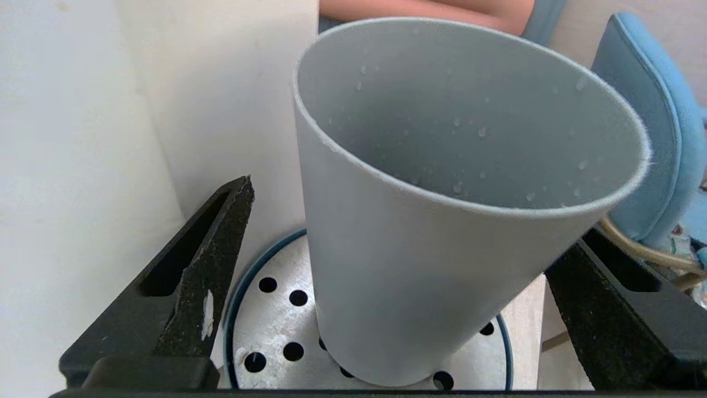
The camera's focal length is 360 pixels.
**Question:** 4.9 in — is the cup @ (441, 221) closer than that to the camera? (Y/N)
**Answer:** Y

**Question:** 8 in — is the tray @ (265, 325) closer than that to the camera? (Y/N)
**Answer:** Y

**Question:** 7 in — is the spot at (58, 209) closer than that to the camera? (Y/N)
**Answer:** Y

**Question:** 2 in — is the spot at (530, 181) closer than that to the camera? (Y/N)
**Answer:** N

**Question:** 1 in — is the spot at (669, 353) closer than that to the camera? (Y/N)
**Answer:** N

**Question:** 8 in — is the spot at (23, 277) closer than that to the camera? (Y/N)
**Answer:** Y

